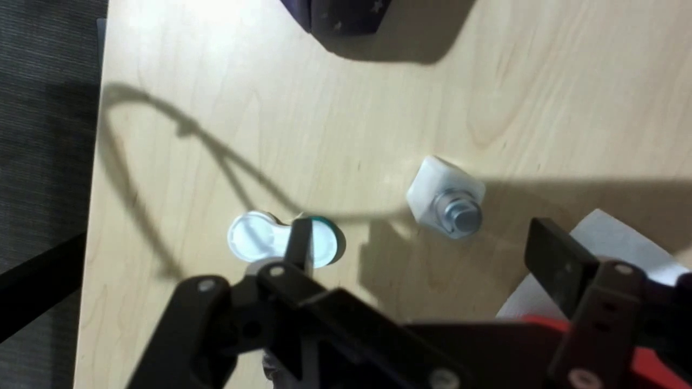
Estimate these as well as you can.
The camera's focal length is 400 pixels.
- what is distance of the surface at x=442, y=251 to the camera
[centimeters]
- Estimated at 25.3 centimeters.
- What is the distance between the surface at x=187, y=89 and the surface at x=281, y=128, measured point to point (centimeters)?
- Straight line: 5.9 centimeters.
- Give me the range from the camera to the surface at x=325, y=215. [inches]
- Somewhere near 9.8 inches.
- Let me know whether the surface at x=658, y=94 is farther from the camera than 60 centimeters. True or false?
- False.
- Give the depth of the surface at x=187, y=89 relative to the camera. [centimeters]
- Close to 23.3 centimeters.
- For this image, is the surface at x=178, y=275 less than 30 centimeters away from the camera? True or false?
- True.
